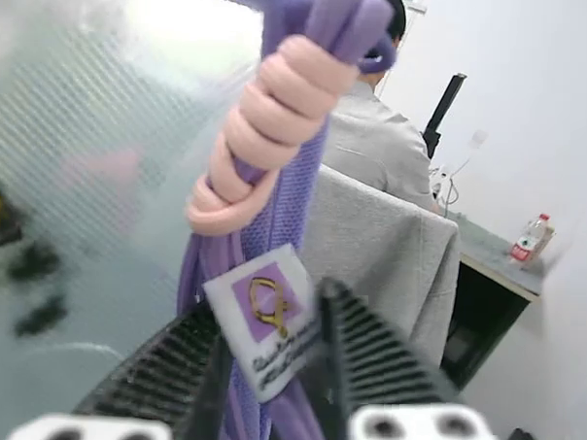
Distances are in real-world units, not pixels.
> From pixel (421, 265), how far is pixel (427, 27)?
1.72 meters
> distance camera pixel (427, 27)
2.03 meters
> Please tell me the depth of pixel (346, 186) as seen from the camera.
0.67 meters
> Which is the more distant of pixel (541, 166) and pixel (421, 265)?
pixel (541, 166)
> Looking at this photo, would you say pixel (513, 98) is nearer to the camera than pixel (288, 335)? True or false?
false
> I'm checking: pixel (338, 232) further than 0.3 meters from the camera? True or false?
true
